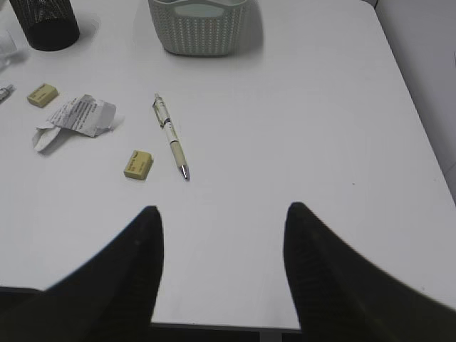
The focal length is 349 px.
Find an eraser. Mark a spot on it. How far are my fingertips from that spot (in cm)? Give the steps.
Where the fingertips would meet: pixel (225, 231), depth ~ 12.1 cm
Eraser: pixel (138, 163), depth ~ 40.0 cm
Forward = object depth - fingertip depth = 40.0 - 12.1 = 27.9 cm
Right of the fingertips ~ -10.2 cm
Down from the fingertips ~ -1.9 cm
Total distance = sqrt(forward**2 + right**2 + down**2) = sqrt(27.9**2 + (-10.2)**2 + (-1.9)**2) = 29.8 cm
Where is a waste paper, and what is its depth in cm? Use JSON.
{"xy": [75, 117], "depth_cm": 41.8}
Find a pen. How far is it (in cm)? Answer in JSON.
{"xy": [171, 135], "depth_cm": 43.2}
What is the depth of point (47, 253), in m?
0.34
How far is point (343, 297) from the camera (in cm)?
7.0
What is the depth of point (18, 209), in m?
0.37
